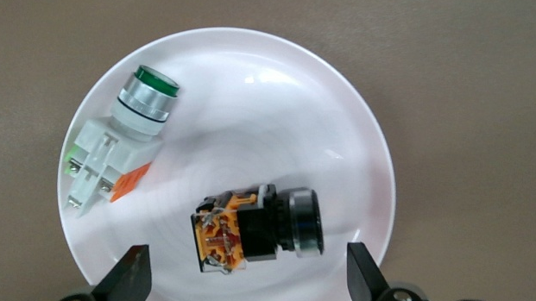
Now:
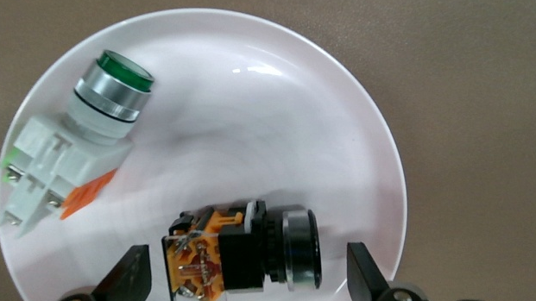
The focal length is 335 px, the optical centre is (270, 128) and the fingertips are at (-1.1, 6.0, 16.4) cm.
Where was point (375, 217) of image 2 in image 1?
[369, 196]
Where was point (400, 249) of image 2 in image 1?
[390, 222]
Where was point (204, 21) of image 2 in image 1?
[218, 38]
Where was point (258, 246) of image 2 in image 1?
[269, 219]
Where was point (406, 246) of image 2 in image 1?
[398, 222]
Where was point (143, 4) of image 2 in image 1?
[168, 26]
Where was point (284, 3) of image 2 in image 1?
[283, 18]
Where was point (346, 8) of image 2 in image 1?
[335, 19]
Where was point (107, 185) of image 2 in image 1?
[144, 176]
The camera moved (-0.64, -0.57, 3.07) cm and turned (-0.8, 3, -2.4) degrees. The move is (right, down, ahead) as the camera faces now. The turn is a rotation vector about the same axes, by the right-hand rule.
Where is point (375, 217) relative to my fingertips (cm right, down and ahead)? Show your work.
Same point in image 1: (369, 196)
Lens distortion: small
Corrected for the turn = (369, 196) rotated by (0.8, -3, 2.4) degrees = (347, 194)
Parallax in x = 347 − 375 = -28 px
Pixels from centre = 347 − 270 = 77 px
Depth = (focal length × move right − pixels from centre × move ahead) / parallax = (335 × (-0.64) − 77 × 3.07) / (-28) = (-214.4 − 236.39) / (-28) = -450.79 / (-28) = 16.1 cm
Right of the camera = (x − centre x) × depth / focal length = (375 − 270) × 16.1 / 335 = 5.0 cm
Down from the camera = (y − centre y) × depth / focal length = (217 − 128) × 16.1 / 335 = 4.3 cm
Offset = (right, down, depth) − fingertips = (5.0, 4.3, 16.1) − (-1.1, 6.0, 16.4) = (6.1, -1.7, -0.3) cm
If I closed now, would that point be between the fingertips? no
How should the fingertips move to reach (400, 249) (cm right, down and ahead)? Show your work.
Same point in image 1: (390, 222)
Lens distortion: small
Corrected for the turn = (390, 222) rotated by (0.8, -3, 2.4) degrees = (366, 220)
Parallax in x = 366 − 400 = -34 px
Pixels from centre = 366 − 270 = 96 px
Depth = (focal length × move right − pixels from centre × move ahead) / parallax = (335 × (-0.64) − 96 × 3.07) / (-34) = (-214.4 − 294.72) / (-34) = -509.12 / (-34) = 15.0 cm
Right of the camera = (x − centre x) × depth / focal length = (400 − 270) × 15.0 / 335 = 5.8 cm
Down from the camera = (y − centre y) × depth / focal length = (249 − 128) × 15.0 / 335 = 5.4 cm
Offset = (right, down, depth) − fingertips = (5.8, 5.4, 15.0) − (-1.1, 6.0, 16.4) = (6.9, -0.6, -1.4) cm
If I closed now, would that point be between the fingertips? no
